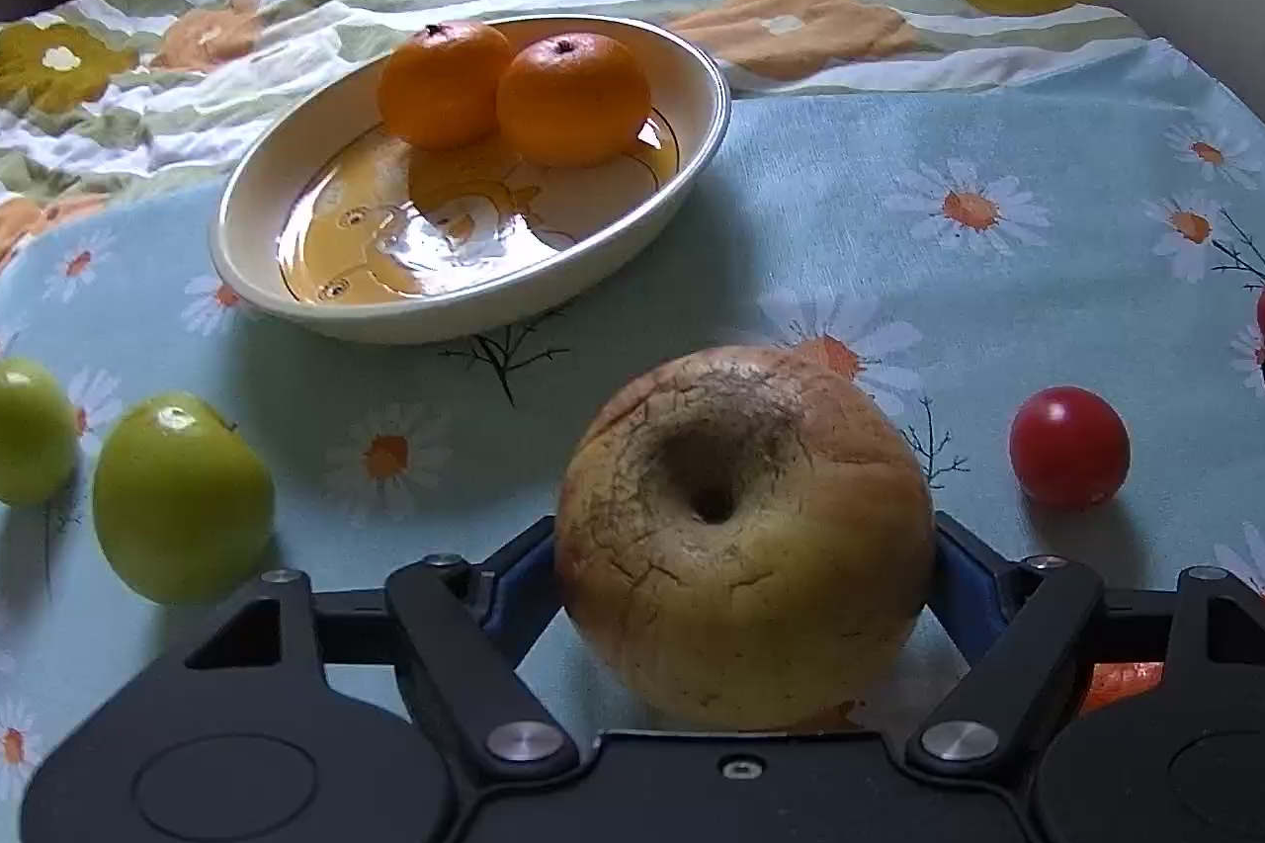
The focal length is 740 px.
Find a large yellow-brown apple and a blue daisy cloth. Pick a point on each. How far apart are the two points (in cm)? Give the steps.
Large yellow-brown apple: at (745, 522), depth ≈ 11.1 cm
Blue daisy cloth: at (1091, 222), depth ≈ 25.8 cm
Offset in the image plane ≈ 15.5 cm
Depth offset = 25.8 - 11.1 = 14.7 cm
Total distance = √(offset in the image plane² + depth offset²) = √(15.5² + 14.7²) = 21.4 cm
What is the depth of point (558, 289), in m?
0.207
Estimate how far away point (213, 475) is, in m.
0.145
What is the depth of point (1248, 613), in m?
0.077
